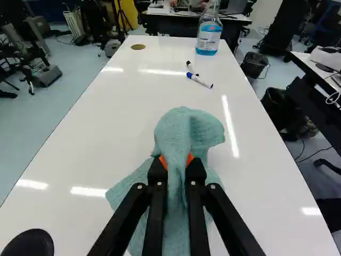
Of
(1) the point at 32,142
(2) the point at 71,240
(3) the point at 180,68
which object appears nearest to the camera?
(2) the point at 71,240

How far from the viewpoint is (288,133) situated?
4.315ft

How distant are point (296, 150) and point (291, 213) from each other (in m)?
1.402

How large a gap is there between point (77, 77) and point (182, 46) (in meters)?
1.906

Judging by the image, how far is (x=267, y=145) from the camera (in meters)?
0.321

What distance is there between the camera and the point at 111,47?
215.5cm

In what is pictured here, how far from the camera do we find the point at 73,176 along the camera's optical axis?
0.257m

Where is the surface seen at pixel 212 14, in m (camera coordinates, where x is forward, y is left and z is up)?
(0.536, -0.158, 0.511)

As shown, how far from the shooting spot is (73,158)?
0.281 m

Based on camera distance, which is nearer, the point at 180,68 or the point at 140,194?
the point at 140,194

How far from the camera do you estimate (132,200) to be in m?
0.111

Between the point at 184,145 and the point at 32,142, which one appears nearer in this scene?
the point at 184,145

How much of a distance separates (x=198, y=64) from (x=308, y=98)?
61.1cm

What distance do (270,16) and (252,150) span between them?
17.732 ft

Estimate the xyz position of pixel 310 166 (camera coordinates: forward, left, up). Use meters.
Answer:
(1.132, -1.237, -0.309)

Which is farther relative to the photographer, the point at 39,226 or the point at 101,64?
the point at 101,64

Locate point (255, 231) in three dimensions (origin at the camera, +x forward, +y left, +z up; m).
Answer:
(0.211, -0.137, -0.167)

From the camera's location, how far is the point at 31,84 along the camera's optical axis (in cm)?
155.6

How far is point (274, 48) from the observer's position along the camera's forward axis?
2.513 metres

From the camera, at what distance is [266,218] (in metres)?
0.224

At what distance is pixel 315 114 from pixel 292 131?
2.862 ft

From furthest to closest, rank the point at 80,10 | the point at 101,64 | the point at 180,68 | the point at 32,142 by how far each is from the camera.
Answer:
the point at 80,10 → the point at 101,64 → the point at 32,142 → the point at 180,68

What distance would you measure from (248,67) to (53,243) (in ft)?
6.795
